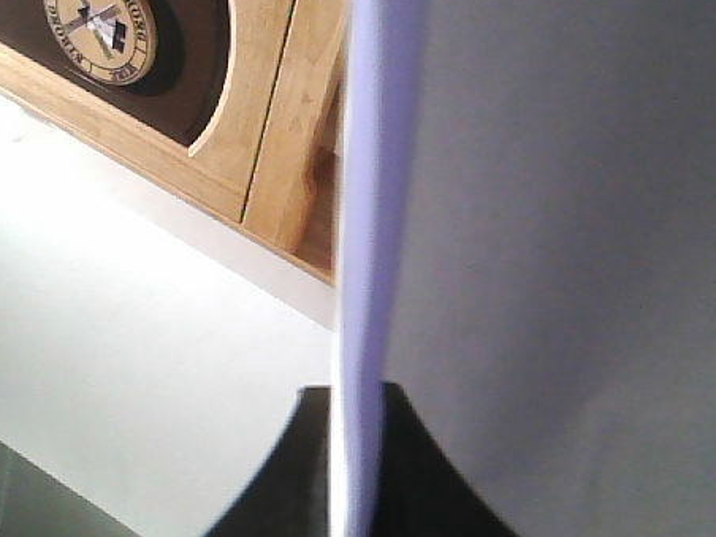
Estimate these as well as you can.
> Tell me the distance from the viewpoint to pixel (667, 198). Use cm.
Roughly 26.1 cm.
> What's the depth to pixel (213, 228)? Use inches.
That's 40.2 in.
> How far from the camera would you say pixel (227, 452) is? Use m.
1.311 m, roughly.
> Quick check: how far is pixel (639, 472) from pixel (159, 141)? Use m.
It comes to 0.810 m.
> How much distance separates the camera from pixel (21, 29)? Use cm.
Pixel (21, 29) sits about 96.3 cm away.
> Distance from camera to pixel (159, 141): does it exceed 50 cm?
Yes.
